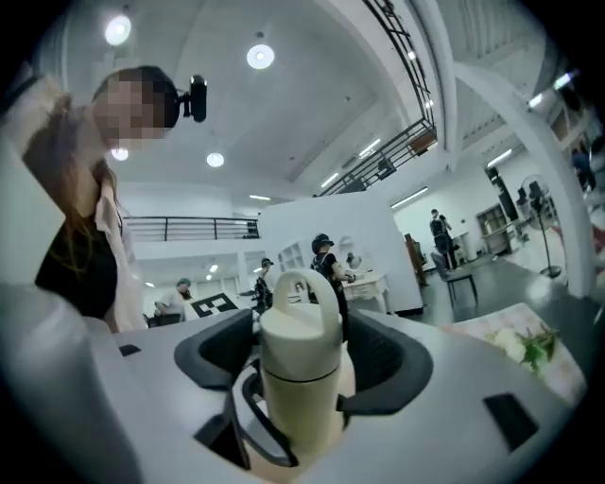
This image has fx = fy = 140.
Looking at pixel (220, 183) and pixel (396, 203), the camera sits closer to pixel (396, 203).
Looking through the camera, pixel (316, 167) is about 6.82 m away.
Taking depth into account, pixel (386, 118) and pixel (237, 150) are 6.35 m apart.
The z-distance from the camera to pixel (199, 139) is 3.73 m.
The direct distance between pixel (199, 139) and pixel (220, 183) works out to 2.37 m.
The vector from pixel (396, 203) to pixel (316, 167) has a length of 4.42 m.
